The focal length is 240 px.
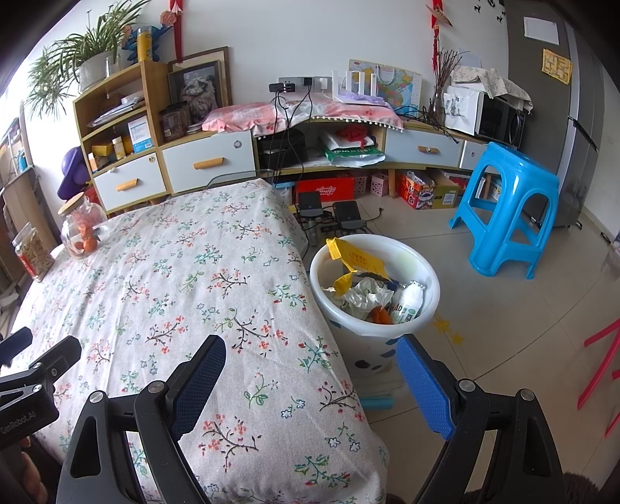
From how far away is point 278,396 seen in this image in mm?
193

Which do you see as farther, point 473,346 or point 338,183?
point 338,183

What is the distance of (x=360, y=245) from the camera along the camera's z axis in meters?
0.39

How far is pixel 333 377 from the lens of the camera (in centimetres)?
20.7

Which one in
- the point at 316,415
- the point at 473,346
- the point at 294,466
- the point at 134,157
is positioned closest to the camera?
the point at 294,466

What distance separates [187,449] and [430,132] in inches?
49.92

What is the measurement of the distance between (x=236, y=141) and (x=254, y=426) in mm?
890

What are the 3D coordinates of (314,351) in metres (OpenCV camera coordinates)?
(0.003, 0.078, 0.228)

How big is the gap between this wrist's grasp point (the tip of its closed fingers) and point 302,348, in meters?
0.11

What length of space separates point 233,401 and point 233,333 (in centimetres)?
7.8

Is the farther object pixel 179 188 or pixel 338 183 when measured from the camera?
pixel 338 183

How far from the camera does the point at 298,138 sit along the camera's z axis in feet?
2.75

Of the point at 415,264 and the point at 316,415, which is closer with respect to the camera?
the point at 316,415

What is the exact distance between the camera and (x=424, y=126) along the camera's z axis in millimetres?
858

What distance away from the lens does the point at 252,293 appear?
0.942 ft

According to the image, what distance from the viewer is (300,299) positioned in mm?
277

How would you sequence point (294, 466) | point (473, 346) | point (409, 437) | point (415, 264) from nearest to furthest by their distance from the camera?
1. point (294, 466)
2. point (415, 264)
3. point (409, 437)
4. point (473, 346)

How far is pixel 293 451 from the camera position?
154 mm

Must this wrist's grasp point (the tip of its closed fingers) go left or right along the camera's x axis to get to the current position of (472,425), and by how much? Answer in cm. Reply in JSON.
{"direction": "right", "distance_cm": 4.7}

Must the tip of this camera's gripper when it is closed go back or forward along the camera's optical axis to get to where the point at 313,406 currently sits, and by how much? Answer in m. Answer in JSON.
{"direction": "forward", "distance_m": 0.055}

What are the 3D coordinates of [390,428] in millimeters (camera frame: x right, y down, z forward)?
(171, 335, 414)

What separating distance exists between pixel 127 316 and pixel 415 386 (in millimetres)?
347

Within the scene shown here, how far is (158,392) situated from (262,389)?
0.496ft

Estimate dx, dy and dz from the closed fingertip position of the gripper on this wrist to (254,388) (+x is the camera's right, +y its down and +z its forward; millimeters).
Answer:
(-54, 70, 70)

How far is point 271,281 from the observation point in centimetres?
30.1

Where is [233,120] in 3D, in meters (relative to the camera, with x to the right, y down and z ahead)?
(-0.297, -0.584, 0.746)

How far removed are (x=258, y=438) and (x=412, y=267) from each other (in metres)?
0.33
